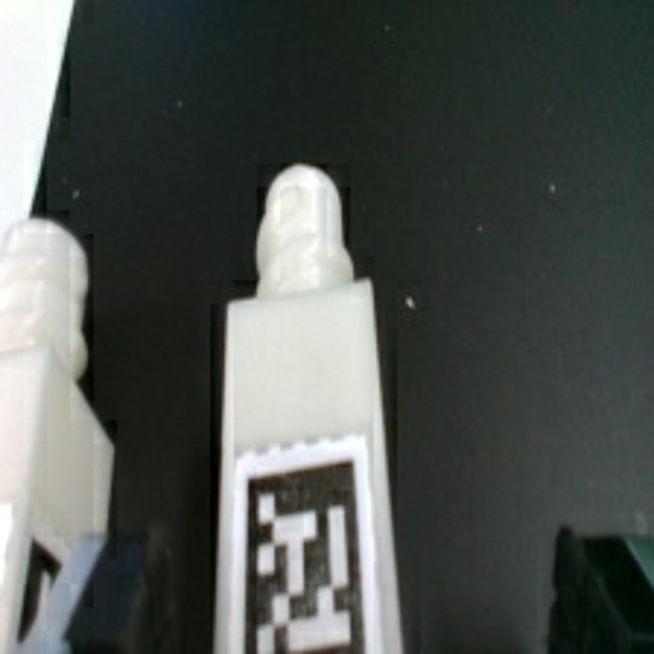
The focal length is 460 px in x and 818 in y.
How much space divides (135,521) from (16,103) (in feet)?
0.356

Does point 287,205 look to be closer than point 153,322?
Yes

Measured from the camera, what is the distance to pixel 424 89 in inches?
6.15

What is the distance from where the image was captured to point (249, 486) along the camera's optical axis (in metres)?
0.084

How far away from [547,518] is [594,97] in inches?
3.39

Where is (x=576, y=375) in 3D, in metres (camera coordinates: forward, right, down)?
(0.120, 0.063, 0.008)

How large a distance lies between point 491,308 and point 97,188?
4.89 inches

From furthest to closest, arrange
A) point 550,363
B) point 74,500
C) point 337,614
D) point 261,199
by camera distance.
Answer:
point 261,199
point 550,363
point 74,500
point 337,614

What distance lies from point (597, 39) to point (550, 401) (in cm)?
8.5

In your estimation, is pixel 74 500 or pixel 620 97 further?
pixel 620 97

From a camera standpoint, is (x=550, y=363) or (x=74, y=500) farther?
(x=550, y=363)

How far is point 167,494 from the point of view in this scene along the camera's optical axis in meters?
0.116

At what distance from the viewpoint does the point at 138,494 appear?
11.6 centimetres

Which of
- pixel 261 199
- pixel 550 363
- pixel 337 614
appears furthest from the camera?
pixel 261 199

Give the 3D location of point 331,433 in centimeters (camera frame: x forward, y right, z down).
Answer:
(8.6, 0.0, 1.2)

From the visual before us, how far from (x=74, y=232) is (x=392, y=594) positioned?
120mm

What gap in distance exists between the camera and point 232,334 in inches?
3.73

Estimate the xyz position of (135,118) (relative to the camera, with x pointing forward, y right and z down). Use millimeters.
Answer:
(160, -68, -39)

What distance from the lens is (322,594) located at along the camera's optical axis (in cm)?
7.7

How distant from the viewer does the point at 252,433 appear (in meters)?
0.087

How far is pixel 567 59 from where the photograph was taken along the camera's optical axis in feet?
0.514

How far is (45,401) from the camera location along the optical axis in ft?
0.305

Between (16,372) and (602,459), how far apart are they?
0.431 ft
